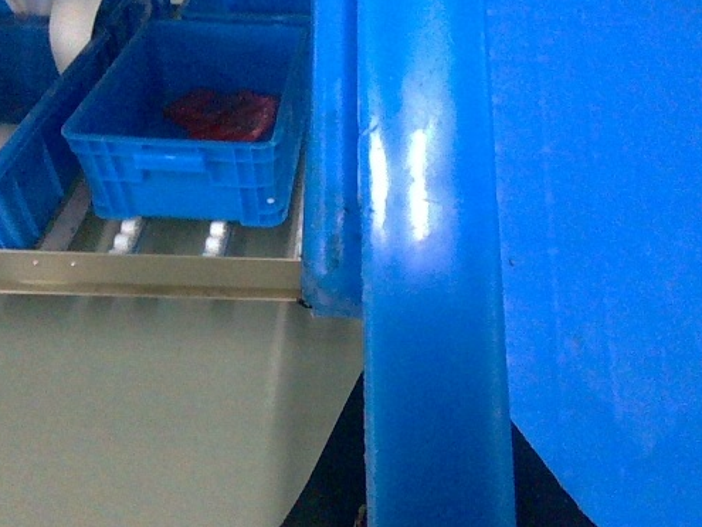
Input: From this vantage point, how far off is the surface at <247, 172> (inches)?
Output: 34.4 in.
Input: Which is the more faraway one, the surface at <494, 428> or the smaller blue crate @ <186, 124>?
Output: The smaller blue crate @ <186, 124>.
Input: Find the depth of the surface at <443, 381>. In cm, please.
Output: 6.4 cm.
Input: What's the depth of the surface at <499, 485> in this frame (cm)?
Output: 6.6 cm.
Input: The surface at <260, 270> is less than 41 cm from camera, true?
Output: No.
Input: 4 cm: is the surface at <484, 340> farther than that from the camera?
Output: Yes.
